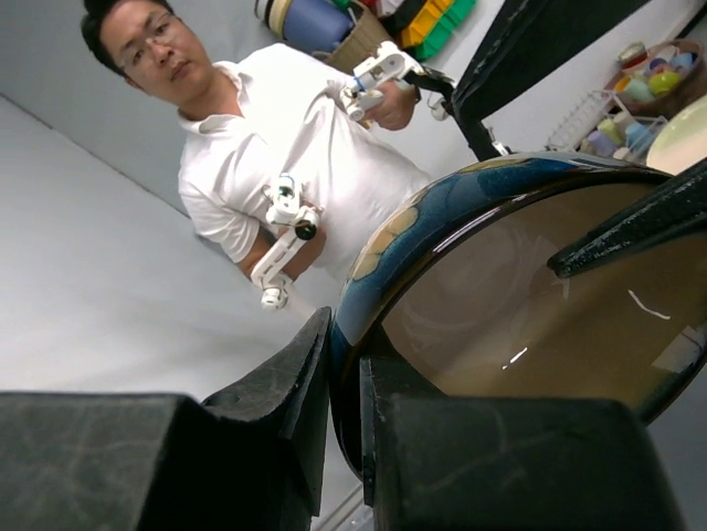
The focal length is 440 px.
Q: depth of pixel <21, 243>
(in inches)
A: 48.2 inches.
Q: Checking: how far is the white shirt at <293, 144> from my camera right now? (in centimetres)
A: 91.1 centimetres.
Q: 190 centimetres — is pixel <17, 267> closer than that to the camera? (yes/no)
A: Yes.
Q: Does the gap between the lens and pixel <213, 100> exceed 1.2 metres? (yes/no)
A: No.
